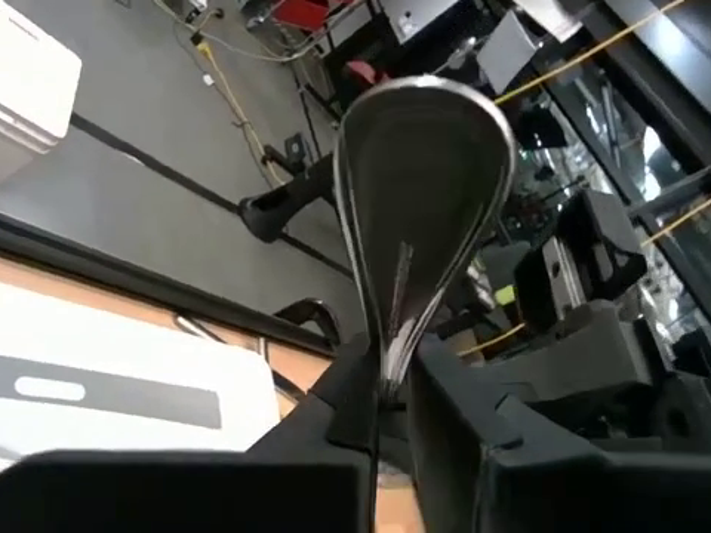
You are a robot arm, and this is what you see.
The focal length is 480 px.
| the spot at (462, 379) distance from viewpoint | 77mm |
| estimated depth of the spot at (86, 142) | 1690mm |
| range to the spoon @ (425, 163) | 98mm |
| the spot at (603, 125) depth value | 3617mm |
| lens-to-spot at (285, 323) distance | 537mm |
